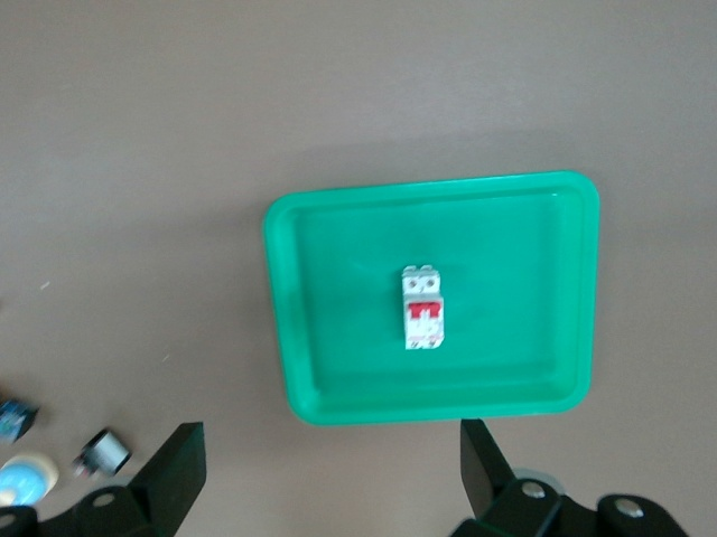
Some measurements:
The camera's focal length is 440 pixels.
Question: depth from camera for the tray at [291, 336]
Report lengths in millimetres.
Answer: I'd estimate 474 mm.

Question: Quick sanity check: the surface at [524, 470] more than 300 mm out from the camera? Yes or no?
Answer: yes

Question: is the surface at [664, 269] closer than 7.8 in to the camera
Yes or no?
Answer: no

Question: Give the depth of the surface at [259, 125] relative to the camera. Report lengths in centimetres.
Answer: The camera is 44 cm from the surface at [259, 125].

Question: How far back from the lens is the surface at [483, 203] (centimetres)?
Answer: Somewhere near 45 cm.

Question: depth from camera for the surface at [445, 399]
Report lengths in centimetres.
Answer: It's roughly 49 cm from the lens.

